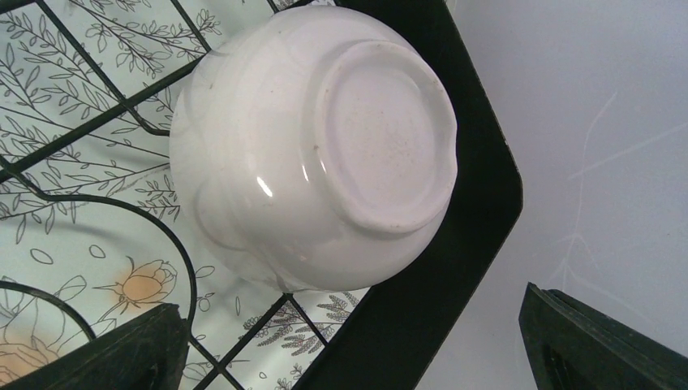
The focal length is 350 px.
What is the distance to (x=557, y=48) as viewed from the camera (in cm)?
21.7

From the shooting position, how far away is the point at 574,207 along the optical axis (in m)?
0.19

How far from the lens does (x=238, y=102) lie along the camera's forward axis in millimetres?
94

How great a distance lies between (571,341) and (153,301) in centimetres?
14.0

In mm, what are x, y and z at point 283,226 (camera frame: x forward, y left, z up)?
(96, 17, -8)

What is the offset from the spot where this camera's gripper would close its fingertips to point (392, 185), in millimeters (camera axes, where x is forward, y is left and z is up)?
(9, -12, 38)

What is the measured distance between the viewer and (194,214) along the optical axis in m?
0.11

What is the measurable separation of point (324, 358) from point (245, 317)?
0.05m

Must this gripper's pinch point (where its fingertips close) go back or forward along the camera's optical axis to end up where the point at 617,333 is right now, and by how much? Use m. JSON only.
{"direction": "back", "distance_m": 0.029}

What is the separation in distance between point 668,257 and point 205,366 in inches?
8.06

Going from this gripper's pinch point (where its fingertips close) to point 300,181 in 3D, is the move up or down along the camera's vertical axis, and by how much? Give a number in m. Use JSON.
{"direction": "up", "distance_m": 0.038}

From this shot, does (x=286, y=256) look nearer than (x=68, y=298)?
Yes

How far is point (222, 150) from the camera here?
9.5 cm

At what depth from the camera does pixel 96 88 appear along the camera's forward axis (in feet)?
0.42

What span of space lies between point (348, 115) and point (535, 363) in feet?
0.27

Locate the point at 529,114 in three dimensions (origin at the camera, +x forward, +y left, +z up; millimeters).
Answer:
(220, -117, 53)

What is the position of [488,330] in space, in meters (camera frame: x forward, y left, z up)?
(0.203, -0.084, -0.077)

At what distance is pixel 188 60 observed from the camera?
146 mm

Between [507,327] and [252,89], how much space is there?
185 millimetres

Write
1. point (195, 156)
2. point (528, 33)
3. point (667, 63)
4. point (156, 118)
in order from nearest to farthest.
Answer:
point (195, 156)
point (156, 118)
point (667, 63)
point (528, 33)

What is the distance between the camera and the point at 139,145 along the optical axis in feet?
0.45

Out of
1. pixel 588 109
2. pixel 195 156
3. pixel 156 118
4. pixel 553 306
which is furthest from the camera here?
pixel 588 109

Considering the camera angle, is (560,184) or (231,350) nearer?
(231,350)

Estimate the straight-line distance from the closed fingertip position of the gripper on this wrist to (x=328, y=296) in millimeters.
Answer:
89

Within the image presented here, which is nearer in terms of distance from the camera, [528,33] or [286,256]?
[286,256]

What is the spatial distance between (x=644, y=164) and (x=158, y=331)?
0.21 m

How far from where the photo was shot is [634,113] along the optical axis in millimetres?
175
